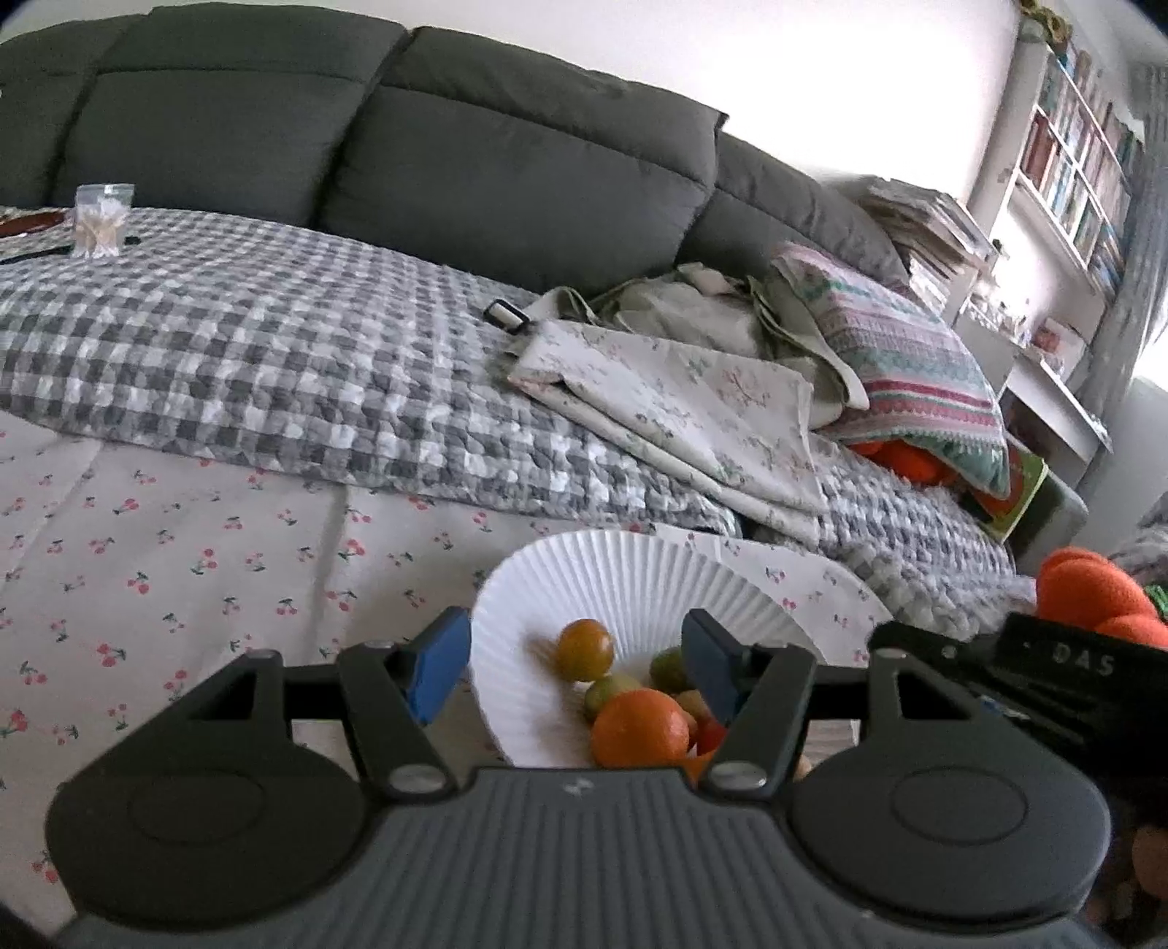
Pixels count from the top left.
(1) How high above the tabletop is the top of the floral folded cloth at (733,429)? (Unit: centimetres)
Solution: 7.4
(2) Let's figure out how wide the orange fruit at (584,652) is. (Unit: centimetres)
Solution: 2.9
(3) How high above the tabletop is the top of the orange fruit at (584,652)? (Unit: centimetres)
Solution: 2.7
